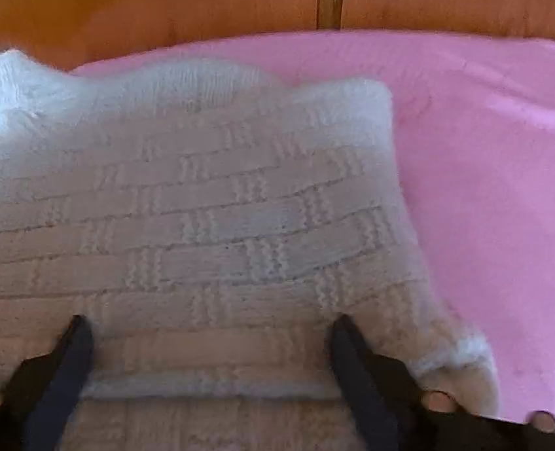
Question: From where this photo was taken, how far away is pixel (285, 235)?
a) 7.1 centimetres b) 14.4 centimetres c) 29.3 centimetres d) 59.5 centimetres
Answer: b) 14.4 centimetres

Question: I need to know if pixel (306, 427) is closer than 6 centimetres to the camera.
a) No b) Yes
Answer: a) No

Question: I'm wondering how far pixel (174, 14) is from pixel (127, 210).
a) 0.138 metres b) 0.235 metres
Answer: b) 0.235 metres

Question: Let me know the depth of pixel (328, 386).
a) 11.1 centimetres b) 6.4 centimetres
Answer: a) 11.1 centimetres

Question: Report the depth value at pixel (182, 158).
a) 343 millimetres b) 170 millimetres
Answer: b) 170 millimetres

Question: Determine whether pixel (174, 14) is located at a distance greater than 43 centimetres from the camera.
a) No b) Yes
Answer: a) No

